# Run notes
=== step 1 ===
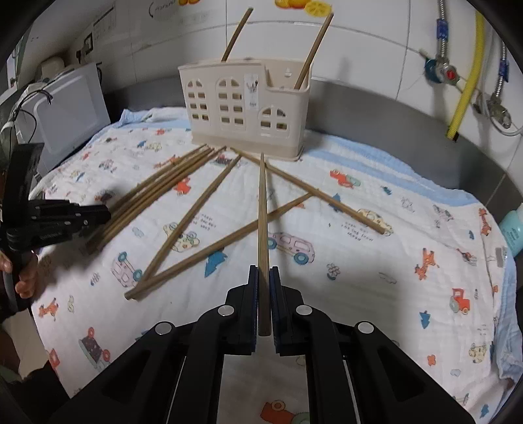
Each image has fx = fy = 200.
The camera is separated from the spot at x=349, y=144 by 31 cm.
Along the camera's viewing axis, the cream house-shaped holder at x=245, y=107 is 24 cm out.
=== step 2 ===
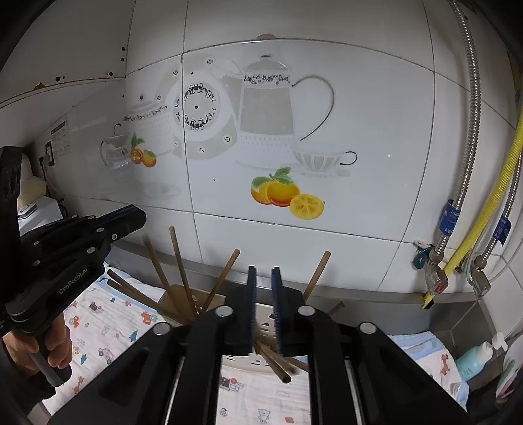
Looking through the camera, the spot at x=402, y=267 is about 27 cm away.
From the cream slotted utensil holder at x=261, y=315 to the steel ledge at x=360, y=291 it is 18 cm.
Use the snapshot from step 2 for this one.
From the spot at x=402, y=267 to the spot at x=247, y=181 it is 28 cm.
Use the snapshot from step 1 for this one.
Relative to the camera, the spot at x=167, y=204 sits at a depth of 22 cm.
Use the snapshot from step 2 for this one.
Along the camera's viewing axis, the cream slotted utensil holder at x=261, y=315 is 27 cm out.
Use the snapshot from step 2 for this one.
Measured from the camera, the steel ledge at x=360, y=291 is 31 cm away.
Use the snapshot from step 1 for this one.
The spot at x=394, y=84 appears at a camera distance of 22 cm.
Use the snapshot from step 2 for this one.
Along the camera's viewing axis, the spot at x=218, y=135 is 24 cm out.
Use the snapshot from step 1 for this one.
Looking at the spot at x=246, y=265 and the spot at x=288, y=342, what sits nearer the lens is the spot at x=288, y=342.
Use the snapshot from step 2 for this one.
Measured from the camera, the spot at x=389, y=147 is 19 cm away.
